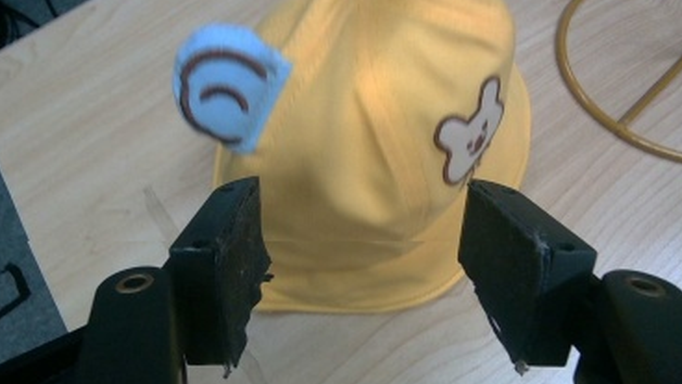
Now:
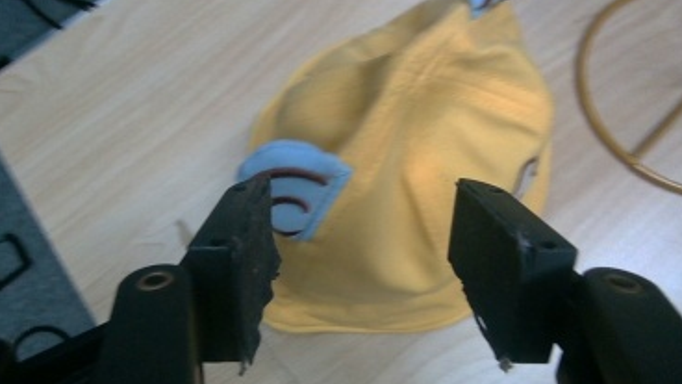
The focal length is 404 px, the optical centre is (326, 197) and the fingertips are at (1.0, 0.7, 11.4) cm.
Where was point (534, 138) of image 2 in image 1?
[494, 54]
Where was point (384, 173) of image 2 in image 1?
[330, 76]
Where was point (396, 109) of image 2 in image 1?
[337, 4]
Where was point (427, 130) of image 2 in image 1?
[379, 44]
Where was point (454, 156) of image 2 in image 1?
[410, 72]
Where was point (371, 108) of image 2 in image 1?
[312, 2]
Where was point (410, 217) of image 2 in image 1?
[364, 137]
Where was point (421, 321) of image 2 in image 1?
[393, 298]
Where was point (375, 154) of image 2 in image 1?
[316, 49]
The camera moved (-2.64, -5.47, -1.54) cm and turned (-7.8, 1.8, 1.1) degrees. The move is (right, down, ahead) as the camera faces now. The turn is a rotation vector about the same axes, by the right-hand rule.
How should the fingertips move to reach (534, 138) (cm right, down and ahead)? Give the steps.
Match in image 1: (494, 54)
Lens distortion: small
With the camera's turn undone = (494, 54) rotated by (7.8, -1.8, -1.1) degrees = (486, -12)
Parallax in y = -12 − 138 = -150 px
Pixels from centre = -12 − 197 = -209 px
Depth = (focal length × move down − pixels from centre × move ahead) / parallax = (404 × (-5.47) − (-209) × (-1.54)) / (-150) = (-2209.88 − 321.86) / (-150) = -2531.74 / (-150) = 16.9 cm
Right of the camera = (x − centre x) × depth / focal length = (534 − 326) × 16.9 / 404 = 8.7 cm
Down from the camera = (y − centre y) × depth / focal length = (138 − 197) × 16.9 / 404 = -2.5 cm
Offset = (right, down, depth) − fingertips = (8.7, -2.5, 16.9) − (1.0, 0.7, 11.4) = (7.7, -3.2, 5.5) cm
Between the fingers? no
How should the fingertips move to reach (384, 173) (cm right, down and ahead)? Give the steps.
Match in image 1: (330, 76)
Lens distortion: small
With the camera's turn undone = (330, 76) rotated by (7.8, -1.8, -1.1) degrees = (314, 13)
Parallax in y = 13 − 173 = -160 px
Pixels from centre = 13 − 197 = -184 px
Depth = (focal length × move down − pixels from centre × move ahead) / parallax = (404 × (-5.47) − (-184) × (-1.54)) / (-160) = (-2209.88 − 283.36) / (-160) = -2493.24 / (-160) = 15.6 cm
Right of the camera = (x − centre x) × depth / focal length = (384 − 326) × 15.6 / 404 = 2.2 cm
Down from the camera = (y − centre y) × depth / focal length = (173 − 197) × 15.6 / 404 = -0.9 cm
Offset = (right, down, depth) − fingertips = (2.2, -0.9, 15.6) − (1.0, 0.7, 11.4) = (1.2, -1.6, 4.2) cm
Between the fingers? no
